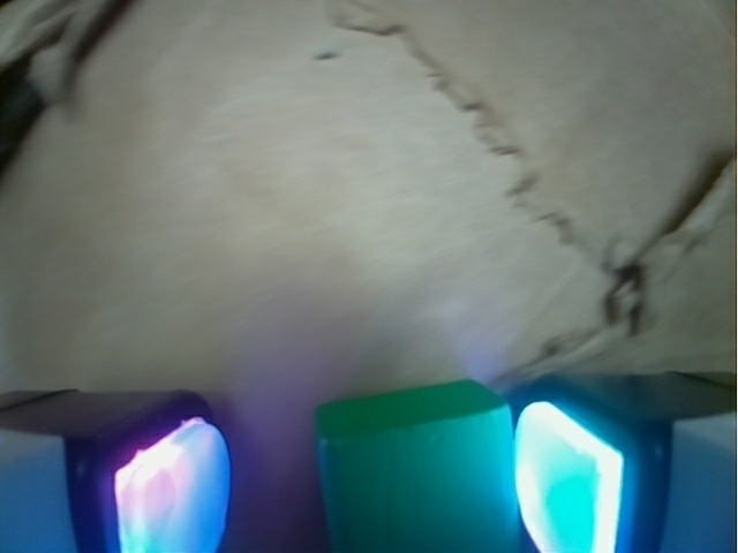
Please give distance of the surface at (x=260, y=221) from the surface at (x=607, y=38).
7.5 cm

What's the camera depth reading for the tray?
Not visible

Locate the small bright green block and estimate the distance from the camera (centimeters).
(x=415, y=468), 5.8 cm

